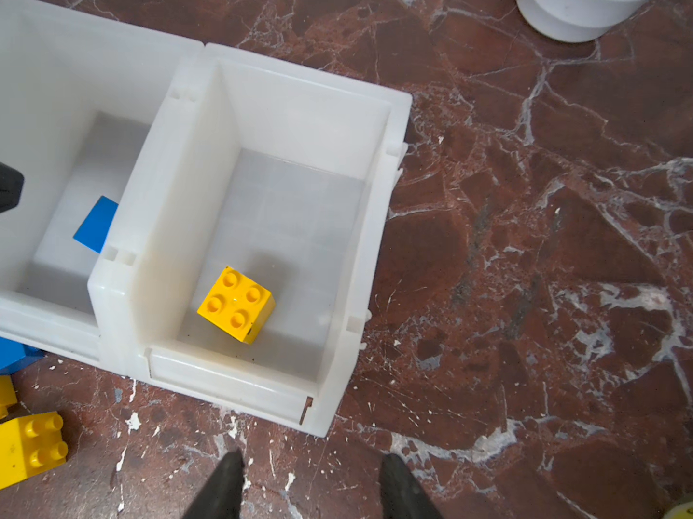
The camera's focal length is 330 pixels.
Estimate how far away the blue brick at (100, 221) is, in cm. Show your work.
Actual size: about 3.1 cm
Edges: (86, 245), (112, 201)
Size in the image = sqrt((112 - 86)^2 + (245 - 201)^2) = 51 px
Depth = focal length * actual size / size in the image = 330 * 3.1 / 51 = 20.1 cm
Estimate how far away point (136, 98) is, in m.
0.236
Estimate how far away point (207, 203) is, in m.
0.218
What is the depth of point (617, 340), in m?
0.230
